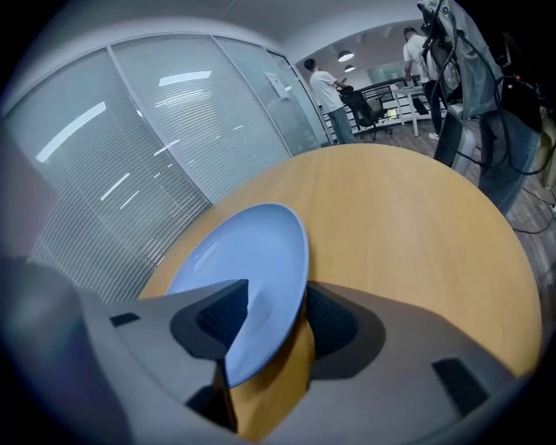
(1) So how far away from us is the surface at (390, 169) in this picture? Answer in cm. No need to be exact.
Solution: Approximately 15 cm
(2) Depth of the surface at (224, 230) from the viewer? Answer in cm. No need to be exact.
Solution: Approximately 19 cm
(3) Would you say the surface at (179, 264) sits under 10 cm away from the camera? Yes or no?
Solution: No
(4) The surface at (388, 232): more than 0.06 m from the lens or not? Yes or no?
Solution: Yes
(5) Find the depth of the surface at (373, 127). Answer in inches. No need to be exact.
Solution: Approximately 75 in
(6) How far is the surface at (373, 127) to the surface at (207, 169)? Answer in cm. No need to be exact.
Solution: Approximately 299 cm
